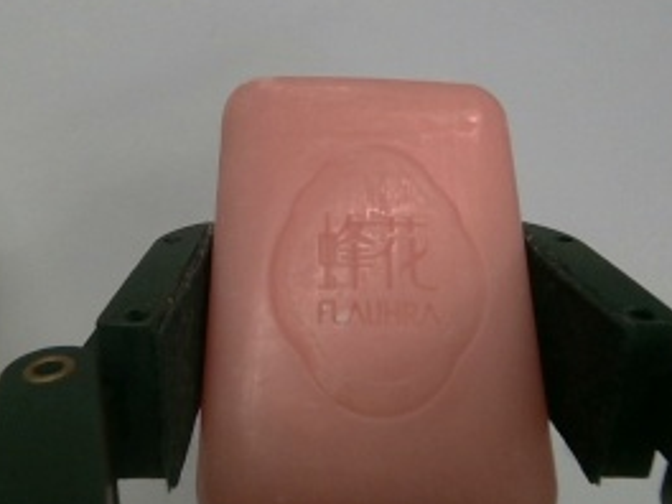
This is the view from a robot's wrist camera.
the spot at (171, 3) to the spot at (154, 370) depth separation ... 16.2cm
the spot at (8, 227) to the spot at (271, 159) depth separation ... 9.2cm
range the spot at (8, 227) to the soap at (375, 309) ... 15.2cm
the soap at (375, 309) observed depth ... 8.1cm
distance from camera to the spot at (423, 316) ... 8.1cm
